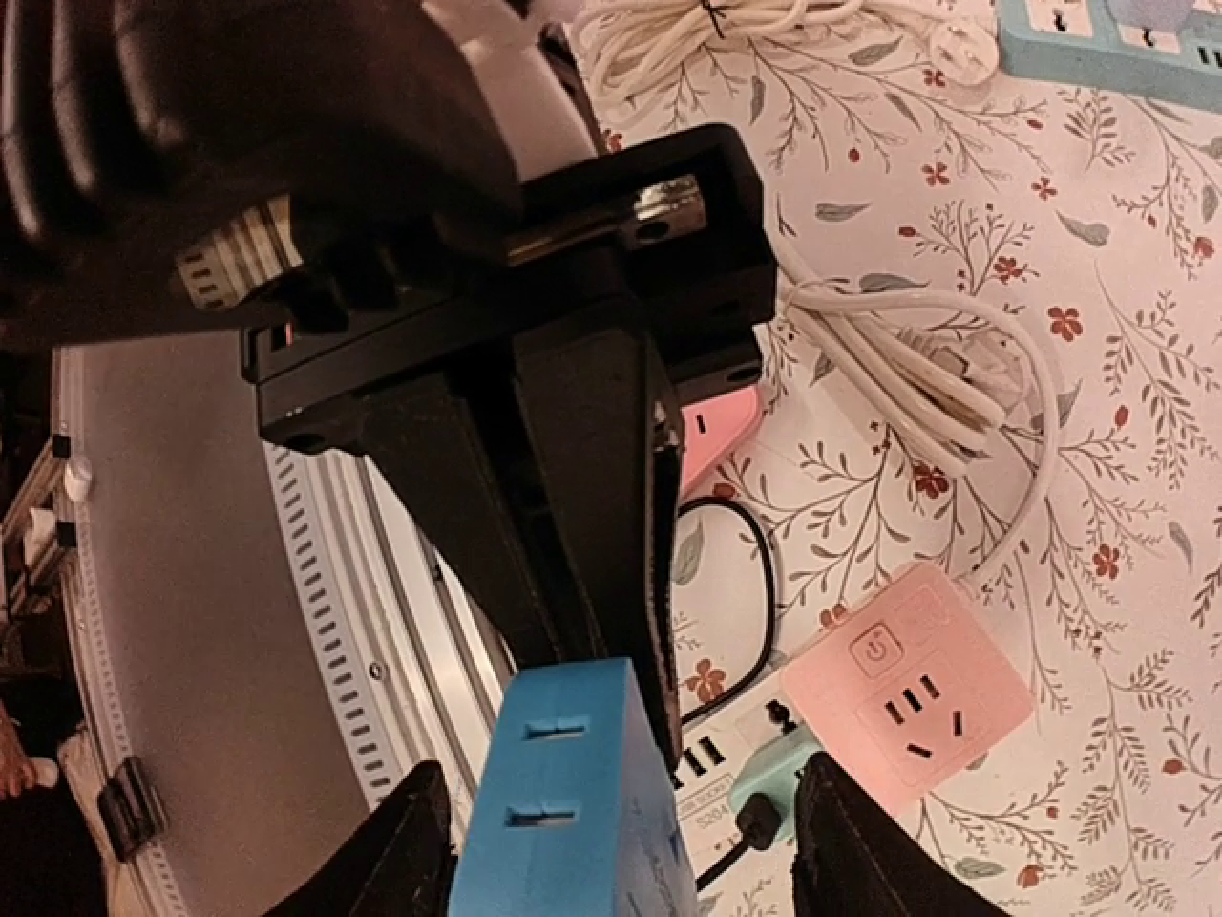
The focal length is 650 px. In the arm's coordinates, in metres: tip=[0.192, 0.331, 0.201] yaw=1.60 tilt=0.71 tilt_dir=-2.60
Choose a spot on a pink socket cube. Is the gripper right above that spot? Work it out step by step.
Pink socket cube: pixel (905, 692)
Where the gripper would land: (622, 791)
Gap right in the picture ~ 0.046 m
Gap up in the picture ~ -0.003 m
Picture right, in the arm's axes = (cos(yaw), sin(yaw)) = (cos(1.60), sin(1.60)) = (-0.029, 1.000)
Picture up, in the arm's axes = (-sin(yaw), cos(yaw)) = (-1.000, -0.029)
Move = gap right * picture right + gap up * picture up = 0.046 * (-0.029, 1.000) + (-0.003) * (-1.000, -0.029) = (0.002, 0.046) m
Target = tip + move = (0.192, 0.331) + (0.002, 0.046) = (0.194, 0.377) m
Distance to move = sqrt(0.002**2 + 0.046**2) = 0.046 m
Lined up (within 0.02 m)? 0.046 >= 0.02, so no
